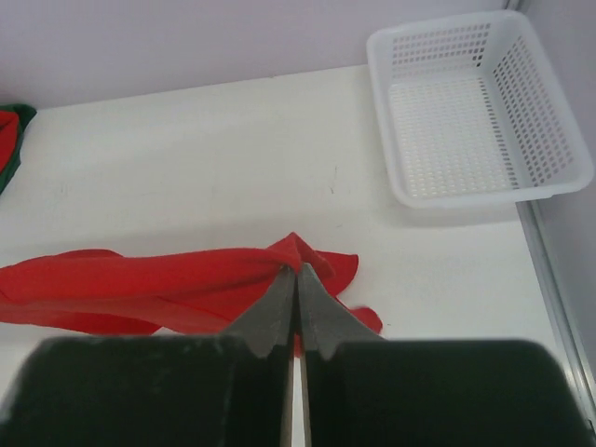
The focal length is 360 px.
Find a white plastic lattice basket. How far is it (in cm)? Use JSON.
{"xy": [479, 126], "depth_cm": 63.5}
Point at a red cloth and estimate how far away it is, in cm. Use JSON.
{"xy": [182, 298], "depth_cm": 15.5}
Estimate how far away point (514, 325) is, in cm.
50.6
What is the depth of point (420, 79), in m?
0.691
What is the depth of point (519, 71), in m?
0.594
